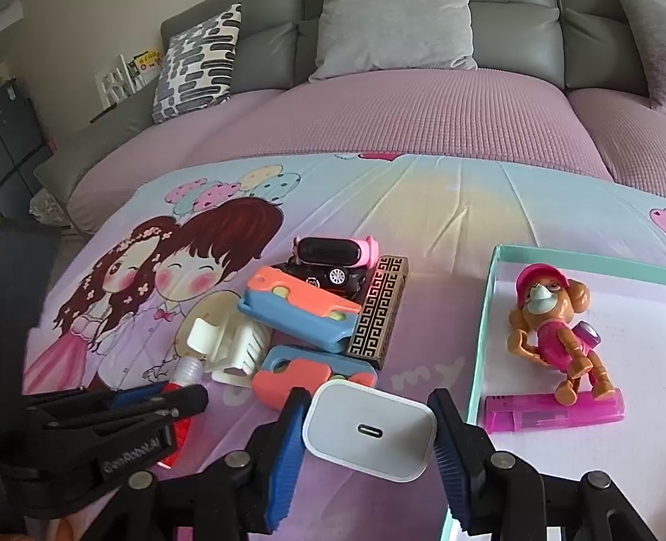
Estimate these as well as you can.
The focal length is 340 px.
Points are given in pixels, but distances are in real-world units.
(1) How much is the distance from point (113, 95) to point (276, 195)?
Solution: 1.908 m
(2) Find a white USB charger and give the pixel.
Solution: (367, 431)
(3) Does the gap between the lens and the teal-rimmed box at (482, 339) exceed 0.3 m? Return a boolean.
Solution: false
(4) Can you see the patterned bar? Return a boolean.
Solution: true
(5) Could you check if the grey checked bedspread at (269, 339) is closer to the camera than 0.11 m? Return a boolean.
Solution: not in the image
